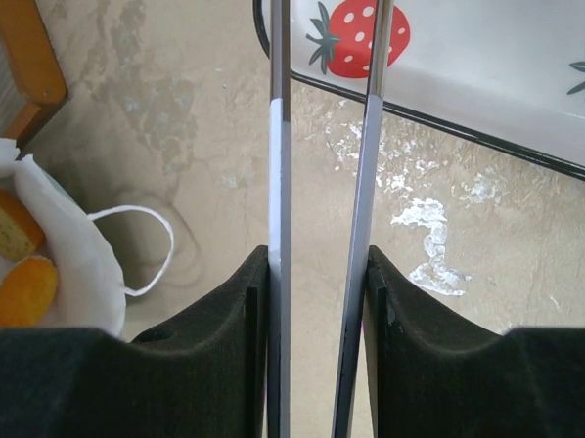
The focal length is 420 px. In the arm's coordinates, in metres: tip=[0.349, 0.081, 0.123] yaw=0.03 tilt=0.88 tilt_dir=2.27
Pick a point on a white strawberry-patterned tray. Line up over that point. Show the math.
White strawberry-patterned tray: at (506, 57)
Where the gripper would land: (438, 197)
Error right in the picture ≈ 0.031 m
Error up in the picture ≈ 0.072 m
Picture right, in the arm's axes = (cos(yaw), sin(yaw)) = (cos(0.03), sin(0.03)) = (1.000, 0.030)
Picture up, in the arm's axes = (-sin(yaw), cos(yaw)) = (-0.030, 1.000)
Move = error right × picture right + error up × picture up = 0.031 × (1.000, 0.030) + 0.072 × (-0.030, 1.000) = (0.029, 0.073) m
Goal = tip + move = (0.349, 0.081) + (0.029, 0.073) = (0.378, 0.154) m
Length of the move = √(0.029² + 0.073²) = 0.079 m
Lined up to begin with (within 0.02 m)? 0.079 ≥ 0.02, so no
